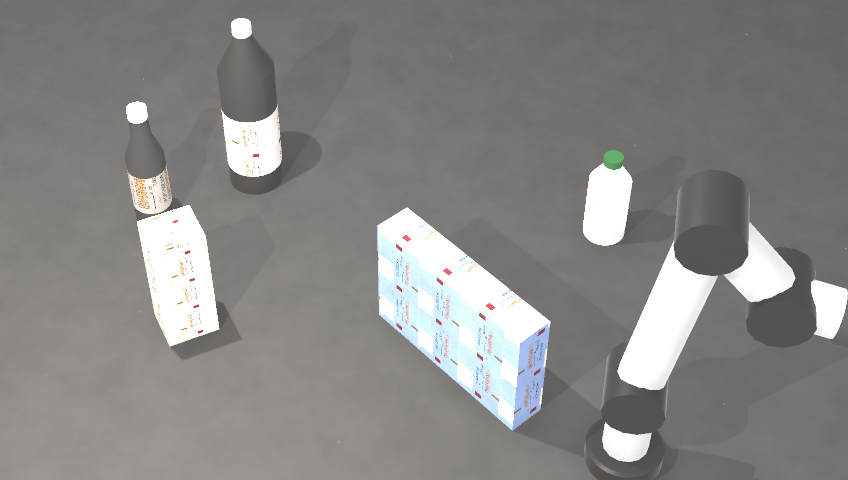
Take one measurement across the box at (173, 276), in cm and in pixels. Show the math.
Real span ≈ 9.1 cm
Endpoints: (148, 281), (210, 269)
Span in the image = √((210 − 148)² + (281 − 269)²) = 63 px
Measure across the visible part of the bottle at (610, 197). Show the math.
Real span ≈ 6.4 cm
Endpoints: (587, 194), (629, 200)
Span in the image = √((629 − 587)² + (200 − 194)²) = 42 px
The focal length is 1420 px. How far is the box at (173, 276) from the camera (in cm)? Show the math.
Depth = focal length × real span ÷ span in the image = 1420 × 9.1 ÷ 63 = 205.1 cm
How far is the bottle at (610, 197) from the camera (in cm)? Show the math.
Depth = focal length × real span ÷ span in the image = 1420 × 6.4 ÷ 42 = 216.4 cm
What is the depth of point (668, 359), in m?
1.746
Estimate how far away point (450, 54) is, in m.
2.562
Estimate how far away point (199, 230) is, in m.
1.966
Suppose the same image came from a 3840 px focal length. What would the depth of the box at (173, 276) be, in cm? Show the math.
Depth = focal length × real span ÷ span in the image = 3840 × 9.1 ÷ 63 = 554.7 cm
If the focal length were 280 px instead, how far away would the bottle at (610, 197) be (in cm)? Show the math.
Depth = focal length × real span ÷ span in the image = 280 × 6.4 ÷ 42 = 42.7 cm
